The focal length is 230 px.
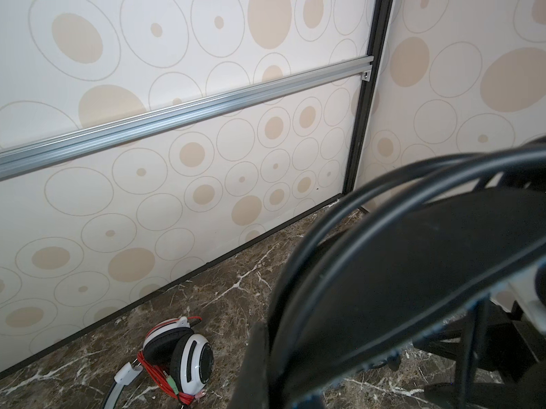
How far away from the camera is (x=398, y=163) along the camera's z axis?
2.339ft

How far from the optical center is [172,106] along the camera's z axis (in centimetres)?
44.8

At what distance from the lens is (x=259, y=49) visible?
19.17 inches

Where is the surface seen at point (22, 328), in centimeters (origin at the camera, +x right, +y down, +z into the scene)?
(-56.7, 26.2, 51.9)

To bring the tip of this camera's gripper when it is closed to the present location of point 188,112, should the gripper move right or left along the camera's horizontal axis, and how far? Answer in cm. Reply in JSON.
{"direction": "left", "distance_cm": 16.5}

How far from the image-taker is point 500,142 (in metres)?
0.49

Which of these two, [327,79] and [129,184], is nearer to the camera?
[129,184]

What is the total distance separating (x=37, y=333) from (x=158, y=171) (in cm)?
46.7

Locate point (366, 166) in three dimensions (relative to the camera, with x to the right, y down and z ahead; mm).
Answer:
(336, -129, 826)

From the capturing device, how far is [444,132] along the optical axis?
1.881 ft

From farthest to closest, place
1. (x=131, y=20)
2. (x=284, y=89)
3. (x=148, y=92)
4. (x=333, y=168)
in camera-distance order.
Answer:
(x=333, y=168)
(x=284, y=89)
(x=148, y=92)
(x=131, y=20)

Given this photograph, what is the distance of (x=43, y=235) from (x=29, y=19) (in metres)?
0.34

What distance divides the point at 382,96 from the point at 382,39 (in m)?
0.14

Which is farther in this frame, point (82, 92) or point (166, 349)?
point (166, 349)

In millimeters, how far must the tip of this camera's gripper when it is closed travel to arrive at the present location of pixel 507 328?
230

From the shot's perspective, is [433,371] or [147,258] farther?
[147,258]

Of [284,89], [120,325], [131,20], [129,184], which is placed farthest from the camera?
[120,325]

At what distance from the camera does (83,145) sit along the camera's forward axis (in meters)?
0.39

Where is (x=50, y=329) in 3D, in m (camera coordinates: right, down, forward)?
(-0.538, 0.282, 0.555)

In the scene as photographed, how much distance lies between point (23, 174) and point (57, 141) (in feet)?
0.30

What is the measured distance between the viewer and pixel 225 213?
26.52 inches

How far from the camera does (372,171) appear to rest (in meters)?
0.81

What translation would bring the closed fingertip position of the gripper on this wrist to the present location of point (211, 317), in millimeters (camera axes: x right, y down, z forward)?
(-154, 215, 485)

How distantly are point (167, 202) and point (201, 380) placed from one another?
360 mm

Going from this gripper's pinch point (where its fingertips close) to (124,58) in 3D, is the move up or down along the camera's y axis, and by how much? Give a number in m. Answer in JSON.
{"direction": "up", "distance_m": 0.278}

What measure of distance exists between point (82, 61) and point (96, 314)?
0.56 meters

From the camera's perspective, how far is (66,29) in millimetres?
331
